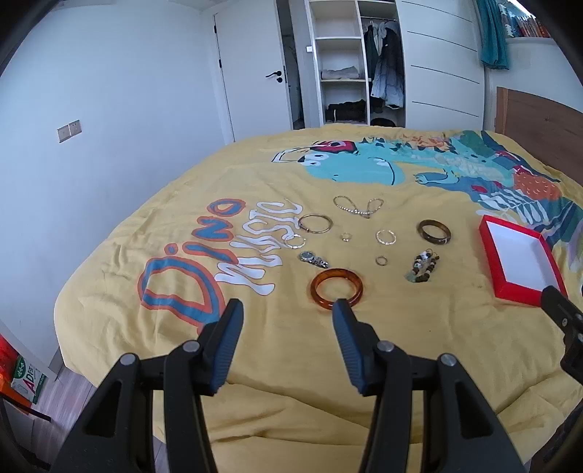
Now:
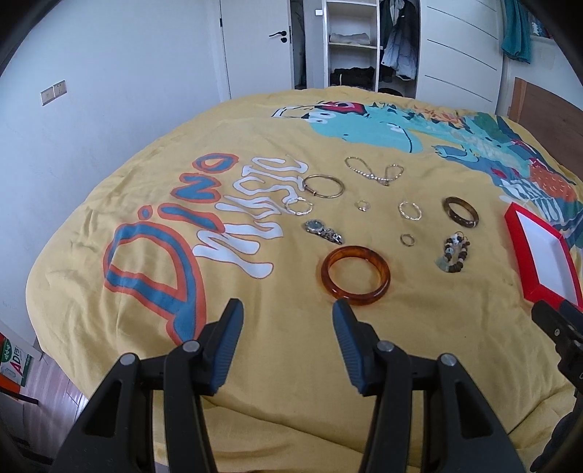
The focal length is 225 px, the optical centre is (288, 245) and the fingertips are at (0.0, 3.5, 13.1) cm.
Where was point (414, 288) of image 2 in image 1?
[383, 297]
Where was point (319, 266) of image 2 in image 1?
[309, 285]
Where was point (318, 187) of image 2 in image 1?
[311, 224]
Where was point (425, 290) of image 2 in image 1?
[392, 298]
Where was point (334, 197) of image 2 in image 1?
[323, 232]
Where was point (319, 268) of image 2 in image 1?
[309, 286]
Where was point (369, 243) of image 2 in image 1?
[349, 266]
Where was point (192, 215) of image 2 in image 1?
[211, 251]
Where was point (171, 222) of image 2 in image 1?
[195, 257]
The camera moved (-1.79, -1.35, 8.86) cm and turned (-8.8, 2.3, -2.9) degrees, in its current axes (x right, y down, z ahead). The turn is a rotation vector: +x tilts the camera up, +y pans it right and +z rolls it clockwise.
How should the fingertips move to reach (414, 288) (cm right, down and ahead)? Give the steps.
Match in image 1: (383, 297)
Lens distortion: too large to triangulate
Estimated depth ≈ 21.4 cm
Right of the camera ≈ 13.7 cm
Down from the camera ≈ 4.7 cm
From the fingertips = (right, down, depth) - fingertips = (13.7, 4.7, 21.4) - (0.0, 3.5, 13.1) = (13.7, 1.2, 8.3) cm
Between the fingers? no
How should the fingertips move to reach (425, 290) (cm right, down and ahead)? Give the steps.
Match in image 1: (392, 298)
Lens distortion: too large to triangulate
Estimated depth ≈ 21.1 cm
Right of the camera ≈ 15.0 cm
Down from the camera ≈ 5.0 cm
From the fingertips = (right, down, depth) - fingertips = (15.0, 5.0, 21.1) - (0.0, 3.5, 13.1) = (15.0, 1.5, 8.0) cm
Between the fingers? no
